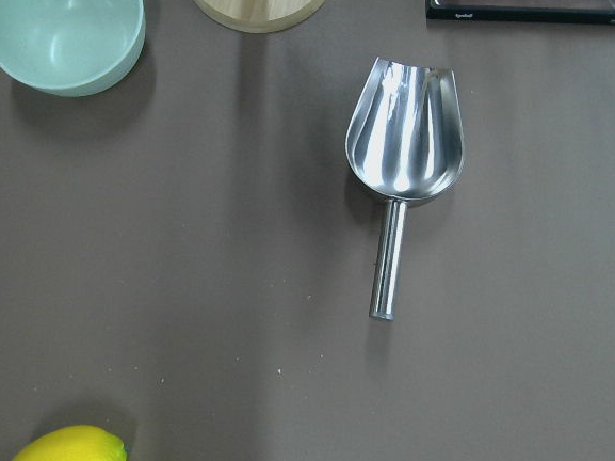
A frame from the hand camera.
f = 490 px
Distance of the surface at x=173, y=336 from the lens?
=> 41.4 centimetres
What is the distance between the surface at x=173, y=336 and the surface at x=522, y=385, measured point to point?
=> 29.2 centimetres
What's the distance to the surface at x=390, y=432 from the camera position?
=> 40.0 centimetres
